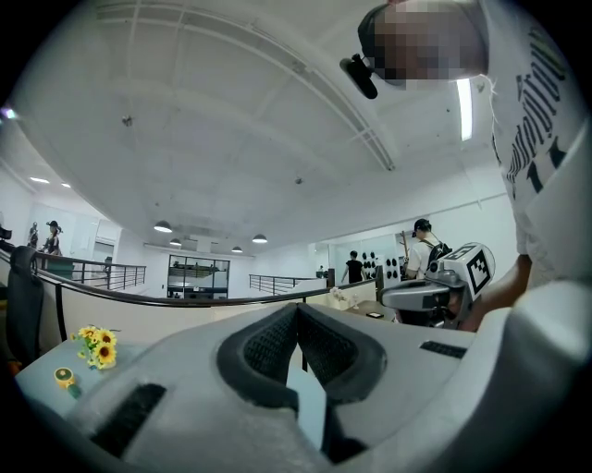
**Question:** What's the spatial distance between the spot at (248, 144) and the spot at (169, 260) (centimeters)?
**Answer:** 724.5 centimeters.

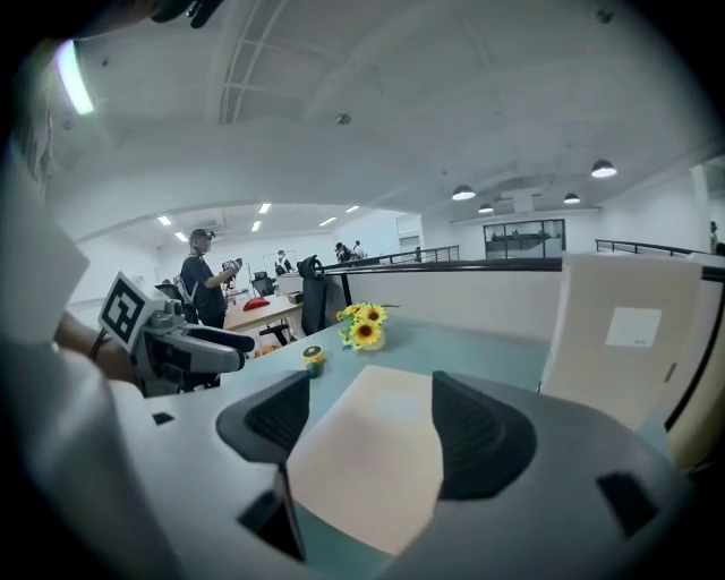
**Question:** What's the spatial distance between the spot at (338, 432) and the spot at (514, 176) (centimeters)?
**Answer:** 710.4 centimeters.

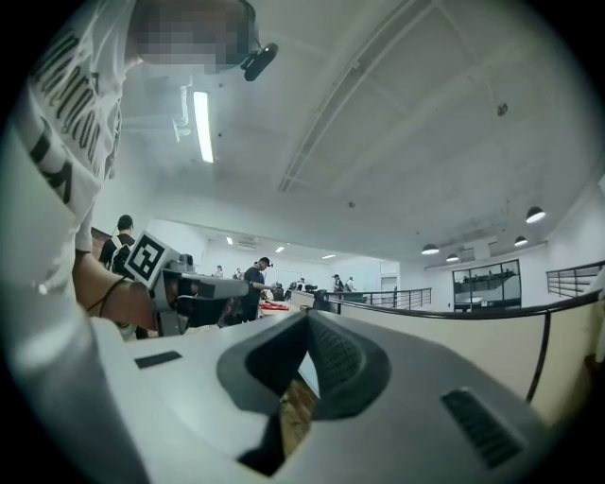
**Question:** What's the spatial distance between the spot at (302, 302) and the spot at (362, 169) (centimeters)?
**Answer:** 304.2 centimeters.

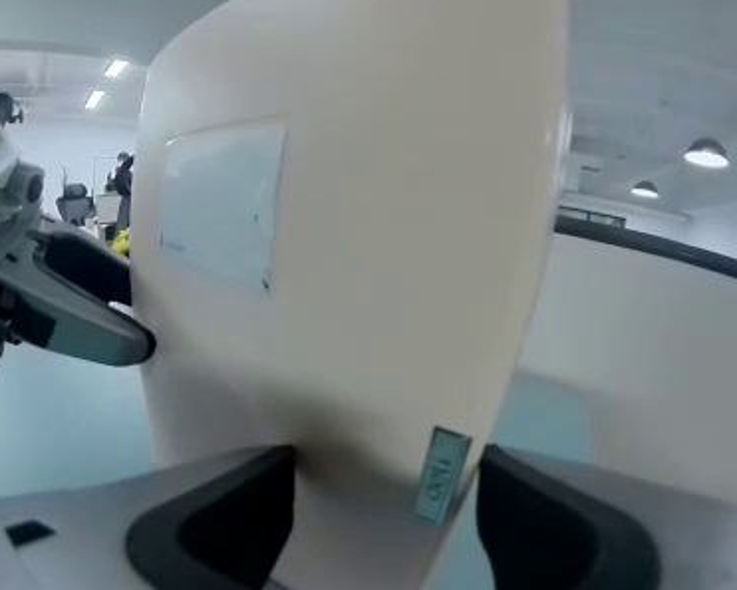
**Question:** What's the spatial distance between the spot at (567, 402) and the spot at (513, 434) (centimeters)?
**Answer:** 14.8 centimeters.

